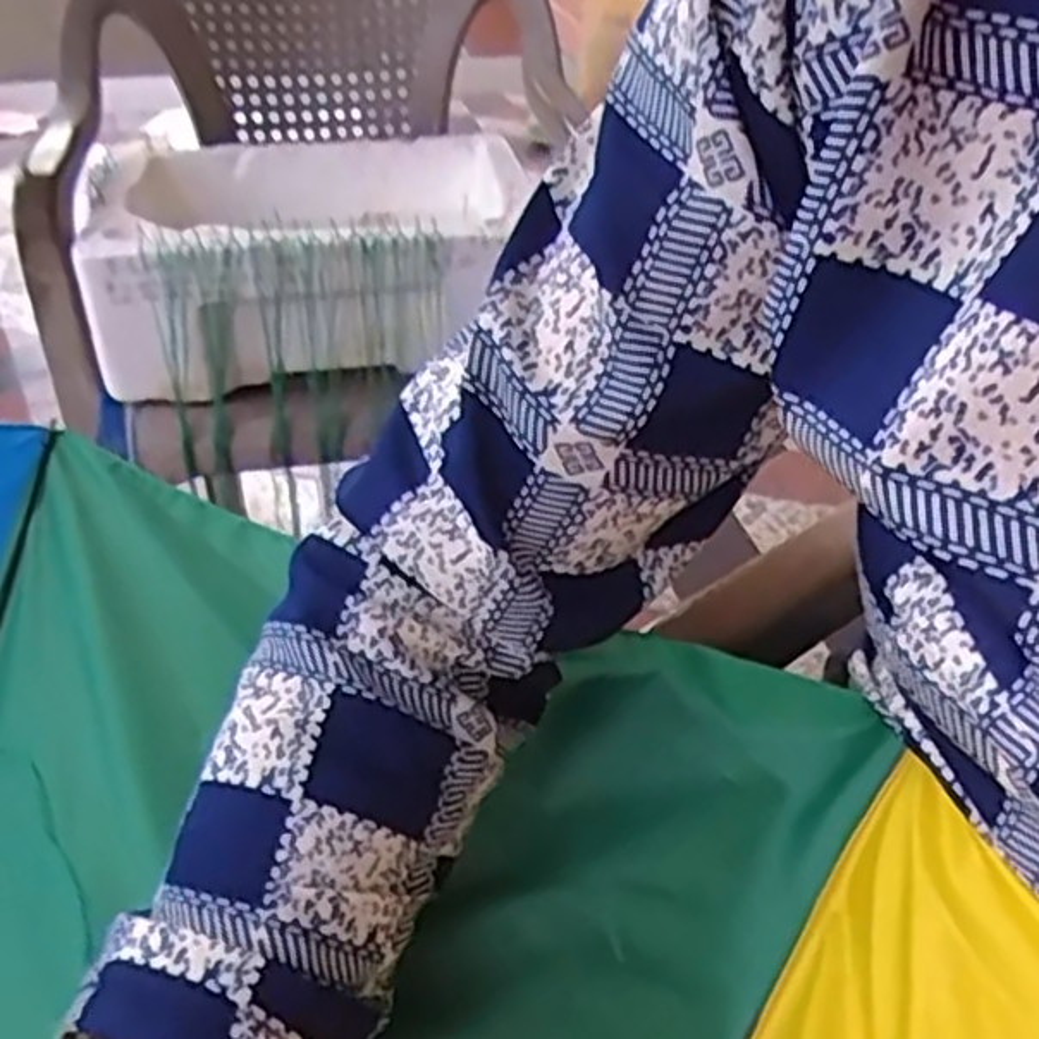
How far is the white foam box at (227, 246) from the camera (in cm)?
100.0
